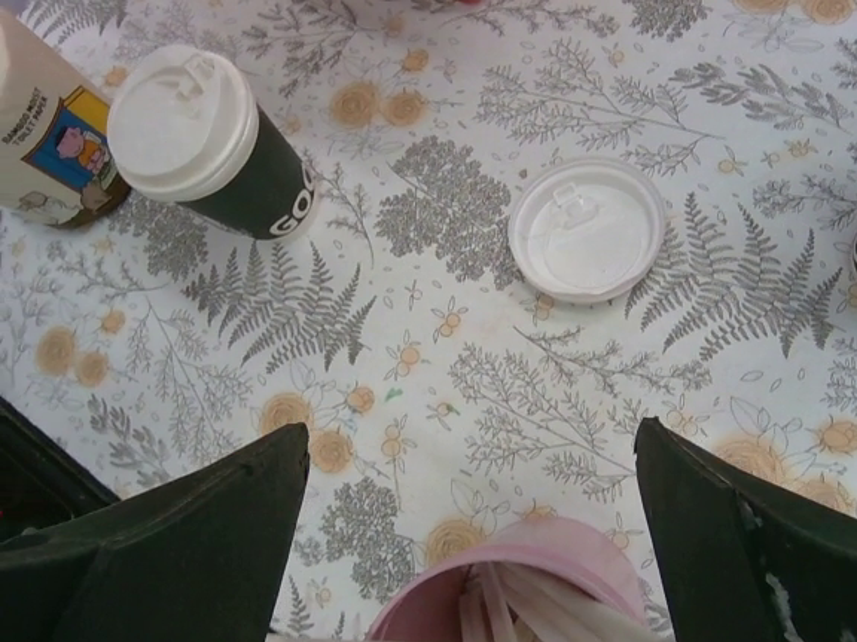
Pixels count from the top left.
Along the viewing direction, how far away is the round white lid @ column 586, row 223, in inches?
Around 14.2 in.

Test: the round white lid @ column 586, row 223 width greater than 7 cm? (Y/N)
Y

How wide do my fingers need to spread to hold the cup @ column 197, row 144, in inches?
About 3.1 in.

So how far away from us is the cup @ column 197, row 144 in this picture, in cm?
I'd say 31.3 cm.

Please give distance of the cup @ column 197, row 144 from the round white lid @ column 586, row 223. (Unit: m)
Estimated: 0.226 m.

